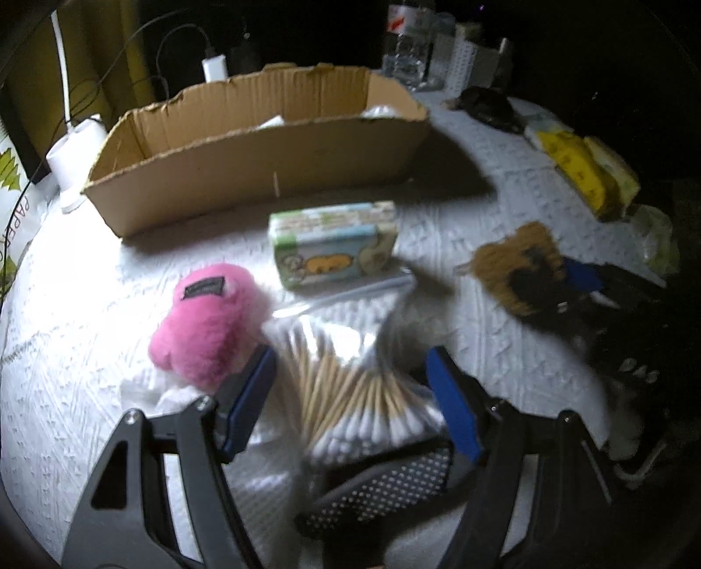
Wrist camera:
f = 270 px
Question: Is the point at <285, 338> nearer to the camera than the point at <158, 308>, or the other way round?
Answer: the point at <285, 338>

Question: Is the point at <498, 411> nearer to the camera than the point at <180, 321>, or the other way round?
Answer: the point at <498, 411>

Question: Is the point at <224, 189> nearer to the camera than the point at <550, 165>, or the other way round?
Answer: the point at <224, 189>

